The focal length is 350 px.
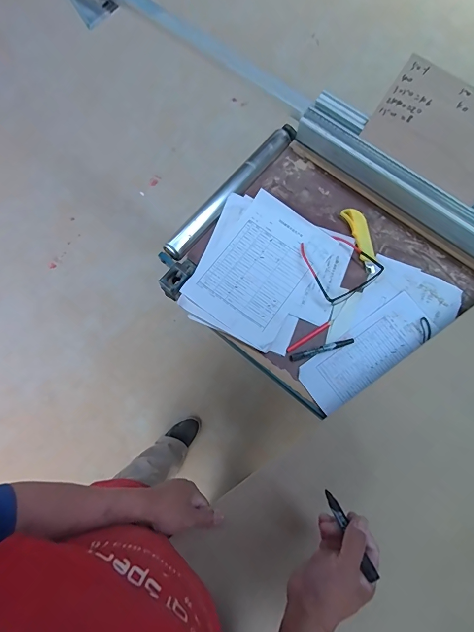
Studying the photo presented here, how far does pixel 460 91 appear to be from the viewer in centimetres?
65.2

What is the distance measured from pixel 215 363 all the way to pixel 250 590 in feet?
3.219

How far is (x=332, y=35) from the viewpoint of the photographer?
2.124 m

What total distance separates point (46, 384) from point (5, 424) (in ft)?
0.705

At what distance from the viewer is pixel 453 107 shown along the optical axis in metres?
0.664

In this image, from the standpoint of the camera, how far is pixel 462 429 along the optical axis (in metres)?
0.853

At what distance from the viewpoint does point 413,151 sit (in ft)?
2.362

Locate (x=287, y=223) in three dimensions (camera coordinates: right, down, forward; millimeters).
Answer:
(113, -207, 777)

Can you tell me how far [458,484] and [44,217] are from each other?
2020 mm

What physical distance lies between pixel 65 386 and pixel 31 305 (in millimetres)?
476

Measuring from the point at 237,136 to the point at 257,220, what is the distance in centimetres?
136.5

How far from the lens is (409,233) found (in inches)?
30.64

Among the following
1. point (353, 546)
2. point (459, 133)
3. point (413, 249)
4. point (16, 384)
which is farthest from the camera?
point (16, 384)

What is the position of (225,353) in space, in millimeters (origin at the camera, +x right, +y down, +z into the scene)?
(-51, 165, 1522)

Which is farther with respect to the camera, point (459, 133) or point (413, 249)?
point (413, 249)

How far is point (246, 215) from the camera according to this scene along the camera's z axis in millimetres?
770

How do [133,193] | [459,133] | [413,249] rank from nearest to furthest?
1. [459,133]
2. [413,249]
3. [133,193]

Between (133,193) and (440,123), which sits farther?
(133,193)

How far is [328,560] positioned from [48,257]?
1779 millimetres

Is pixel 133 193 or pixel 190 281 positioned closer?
pixel 190 281

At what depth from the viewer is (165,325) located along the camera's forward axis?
5.270 ft

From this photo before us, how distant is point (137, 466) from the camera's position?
1006mm

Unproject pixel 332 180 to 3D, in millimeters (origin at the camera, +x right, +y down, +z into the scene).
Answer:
(224, -318, 815)
